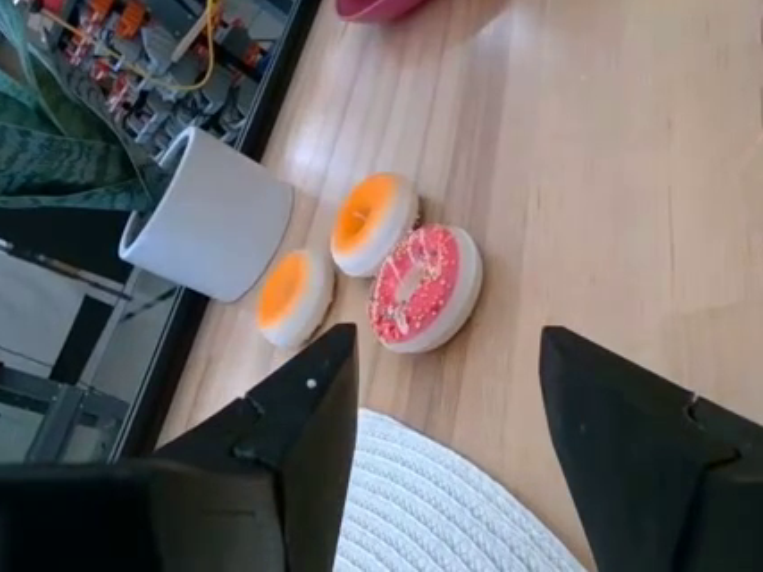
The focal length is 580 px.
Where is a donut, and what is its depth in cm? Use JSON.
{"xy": [427, 283], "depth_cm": 19.7}
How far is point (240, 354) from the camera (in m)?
0.34
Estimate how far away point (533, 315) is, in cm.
17.7
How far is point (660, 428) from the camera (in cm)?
6.6
